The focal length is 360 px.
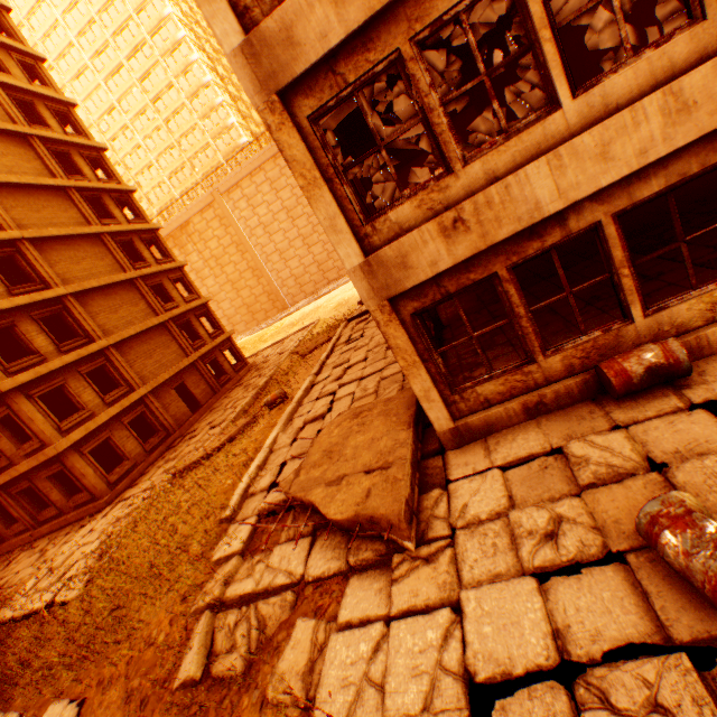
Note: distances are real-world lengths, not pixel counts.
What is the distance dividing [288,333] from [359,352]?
2317 cm

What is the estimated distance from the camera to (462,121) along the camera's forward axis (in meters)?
16.8

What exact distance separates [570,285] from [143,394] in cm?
2031

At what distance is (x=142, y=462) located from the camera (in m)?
18.2

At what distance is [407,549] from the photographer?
4723 mm

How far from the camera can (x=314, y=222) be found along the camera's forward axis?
159ft

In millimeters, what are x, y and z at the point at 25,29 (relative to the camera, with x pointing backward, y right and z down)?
(-53062, -49332, -48668)

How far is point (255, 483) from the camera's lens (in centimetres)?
873

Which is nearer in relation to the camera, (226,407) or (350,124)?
(350,124)

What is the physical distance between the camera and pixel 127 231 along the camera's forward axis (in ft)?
77.4

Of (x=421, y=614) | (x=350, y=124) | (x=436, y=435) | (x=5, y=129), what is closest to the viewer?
(x=421, y=614)

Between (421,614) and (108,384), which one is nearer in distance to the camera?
(421,614)

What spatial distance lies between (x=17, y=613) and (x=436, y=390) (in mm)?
14416

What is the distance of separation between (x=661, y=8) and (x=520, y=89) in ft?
11.2

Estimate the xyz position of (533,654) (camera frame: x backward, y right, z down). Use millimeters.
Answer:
(-3064, 1499, 2533)

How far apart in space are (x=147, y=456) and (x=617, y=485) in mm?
20433

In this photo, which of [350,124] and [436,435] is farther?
[350,124]

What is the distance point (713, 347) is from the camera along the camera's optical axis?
495 centimetres

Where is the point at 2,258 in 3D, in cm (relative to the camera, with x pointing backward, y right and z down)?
(-1652, -1639, -462)

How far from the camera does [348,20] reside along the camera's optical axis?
4176 millimetres

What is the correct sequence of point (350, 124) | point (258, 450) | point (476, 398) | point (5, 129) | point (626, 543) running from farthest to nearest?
point (5, 129) > point (258, 450) > point (350, 124) > point (476, 398) > point (626, 543)

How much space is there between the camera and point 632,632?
9.49ft

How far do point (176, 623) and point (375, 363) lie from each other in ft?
27.1
